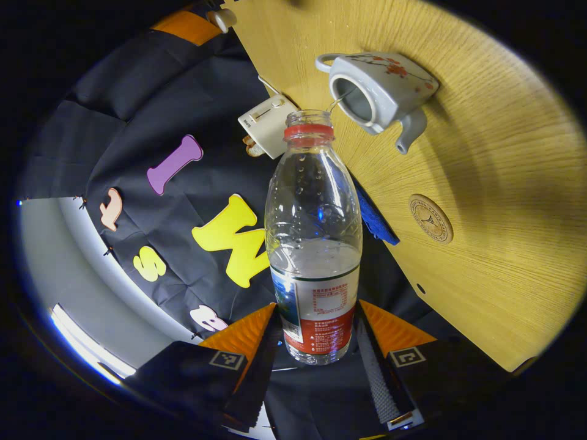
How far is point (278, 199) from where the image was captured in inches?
3.98

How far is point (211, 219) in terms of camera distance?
0.712m

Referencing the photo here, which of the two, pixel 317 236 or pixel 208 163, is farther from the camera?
pixel 208 163

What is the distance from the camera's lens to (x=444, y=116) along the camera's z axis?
0.093 meters

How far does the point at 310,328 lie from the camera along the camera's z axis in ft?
0.339

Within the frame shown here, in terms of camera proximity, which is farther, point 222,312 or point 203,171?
point 222,312

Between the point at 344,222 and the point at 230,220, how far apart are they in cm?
65.9

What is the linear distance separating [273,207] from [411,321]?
925 mm

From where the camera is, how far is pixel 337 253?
0.096 metres

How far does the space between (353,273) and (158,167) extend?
878 mm

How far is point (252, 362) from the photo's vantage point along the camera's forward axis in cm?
6.6

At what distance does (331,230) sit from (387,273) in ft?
2.257

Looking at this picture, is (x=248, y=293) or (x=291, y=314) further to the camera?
(x=248, y=293)

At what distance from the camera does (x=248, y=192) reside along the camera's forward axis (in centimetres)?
67.5

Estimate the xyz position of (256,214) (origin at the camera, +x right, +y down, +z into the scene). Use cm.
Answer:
(-13.3, -2.1, 68.8)

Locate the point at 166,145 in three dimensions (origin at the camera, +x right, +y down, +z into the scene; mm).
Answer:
(-578, -371, 670)

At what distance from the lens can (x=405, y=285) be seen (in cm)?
64.7

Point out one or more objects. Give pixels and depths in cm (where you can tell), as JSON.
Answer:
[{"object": "tilted water bottle", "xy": [313, 244]}, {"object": "teapot", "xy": [378, 91], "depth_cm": 7.0}]
